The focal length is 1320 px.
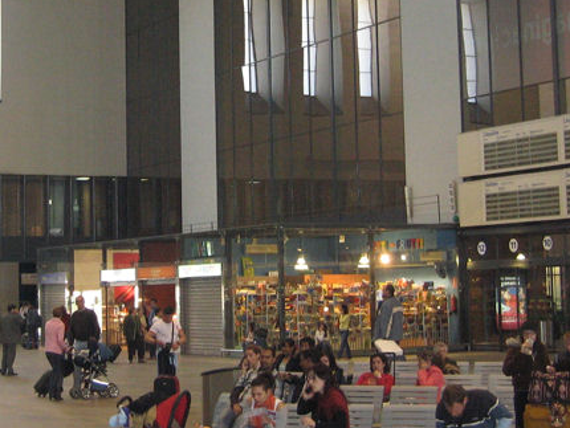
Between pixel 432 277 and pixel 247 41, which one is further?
pixel 247 41

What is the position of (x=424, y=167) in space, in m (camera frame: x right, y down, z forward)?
(3.15, -1.05, 29.91)

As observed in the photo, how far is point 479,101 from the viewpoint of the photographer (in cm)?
2841

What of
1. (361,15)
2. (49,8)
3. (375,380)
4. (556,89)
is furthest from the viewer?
(49,8)

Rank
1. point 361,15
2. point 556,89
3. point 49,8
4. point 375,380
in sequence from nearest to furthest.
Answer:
point 375,380 → point 556,89 → point 361,15 → point 49,8

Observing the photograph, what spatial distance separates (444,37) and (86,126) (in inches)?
657

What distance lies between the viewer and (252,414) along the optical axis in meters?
10.5

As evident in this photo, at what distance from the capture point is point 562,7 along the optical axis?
26194mm

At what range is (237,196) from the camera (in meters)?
37.1

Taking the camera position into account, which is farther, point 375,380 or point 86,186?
point 86,186

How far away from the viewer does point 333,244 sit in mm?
27603

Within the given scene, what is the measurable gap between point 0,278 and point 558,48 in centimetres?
2207

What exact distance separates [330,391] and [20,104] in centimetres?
3238

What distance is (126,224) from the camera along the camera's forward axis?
1698 inches

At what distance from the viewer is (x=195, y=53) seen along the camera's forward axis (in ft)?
127

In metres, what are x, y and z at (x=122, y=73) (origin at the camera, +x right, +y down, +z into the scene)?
(-5.32, -4.60, 42.83)

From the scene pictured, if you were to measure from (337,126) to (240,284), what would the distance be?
5830mm

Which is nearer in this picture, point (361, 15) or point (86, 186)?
point (361, 15)

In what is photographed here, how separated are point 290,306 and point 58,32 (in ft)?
58.9

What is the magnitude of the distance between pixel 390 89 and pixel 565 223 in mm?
6202

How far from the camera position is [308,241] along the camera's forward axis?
2745cm

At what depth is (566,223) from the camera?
26665mm

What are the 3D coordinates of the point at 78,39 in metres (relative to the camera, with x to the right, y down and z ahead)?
(-6.64, -5.64, 42.06)
